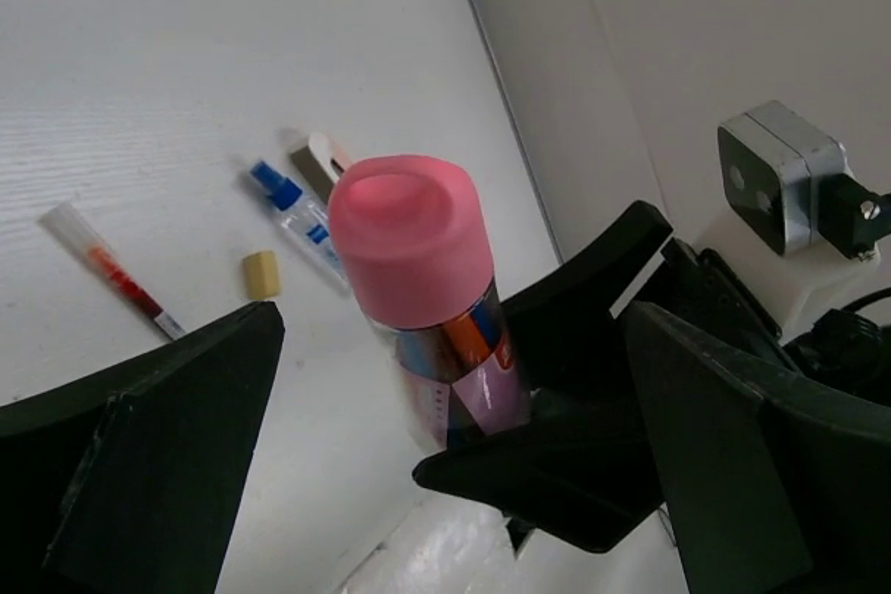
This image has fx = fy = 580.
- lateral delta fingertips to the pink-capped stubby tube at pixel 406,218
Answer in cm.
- 1.2 centimeters left
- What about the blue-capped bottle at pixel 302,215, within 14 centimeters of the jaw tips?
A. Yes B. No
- B
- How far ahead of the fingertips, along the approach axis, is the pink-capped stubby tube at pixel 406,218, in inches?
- 0.8 inches
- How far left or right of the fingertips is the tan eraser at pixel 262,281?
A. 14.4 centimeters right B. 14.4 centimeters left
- B
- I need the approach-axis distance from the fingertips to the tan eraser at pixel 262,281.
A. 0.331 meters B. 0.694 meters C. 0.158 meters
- C
